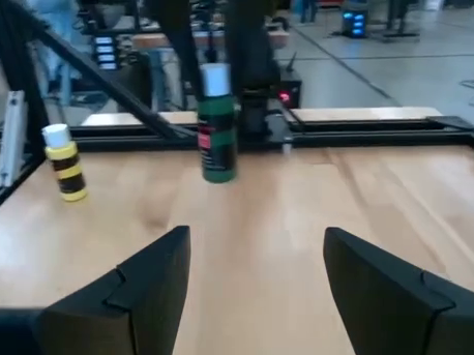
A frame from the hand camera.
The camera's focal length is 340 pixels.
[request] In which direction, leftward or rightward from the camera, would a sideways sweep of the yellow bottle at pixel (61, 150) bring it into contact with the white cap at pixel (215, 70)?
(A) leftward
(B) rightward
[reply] B
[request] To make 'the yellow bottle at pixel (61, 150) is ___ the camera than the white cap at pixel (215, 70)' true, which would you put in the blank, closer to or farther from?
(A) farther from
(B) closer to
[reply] A
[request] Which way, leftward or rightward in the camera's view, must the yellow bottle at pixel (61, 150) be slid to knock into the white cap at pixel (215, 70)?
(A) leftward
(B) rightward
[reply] B
